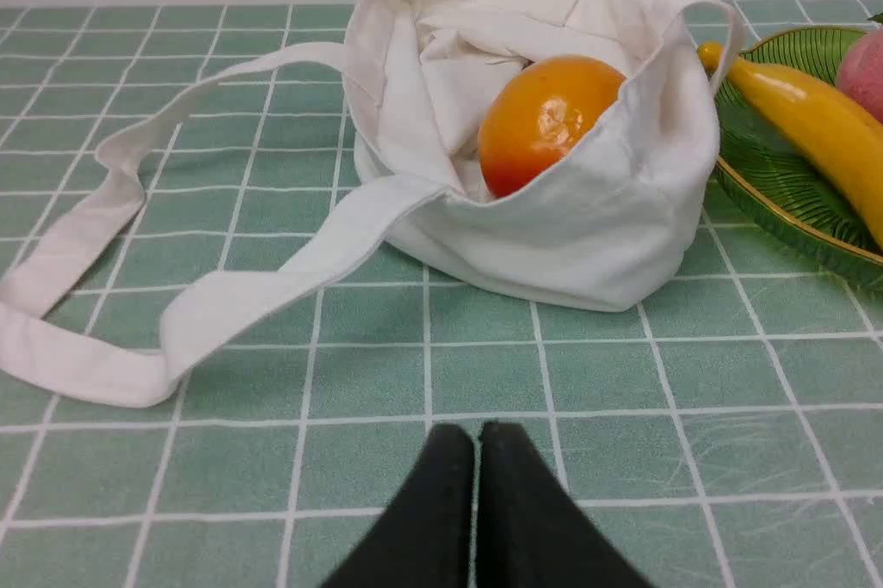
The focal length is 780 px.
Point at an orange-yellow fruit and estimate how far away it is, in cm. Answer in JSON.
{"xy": [545, 121], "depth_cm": 33.2}
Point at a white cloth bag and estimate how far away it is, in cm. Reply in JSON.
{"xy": [559, 201], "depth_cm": 27.8}
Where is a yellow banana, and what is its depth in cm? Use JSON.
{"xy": [844, 159], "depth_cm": 37.5}
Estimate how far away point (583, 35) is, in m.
0.42
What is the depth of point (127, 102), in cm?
47.3
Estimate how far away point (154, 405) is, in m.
0.30
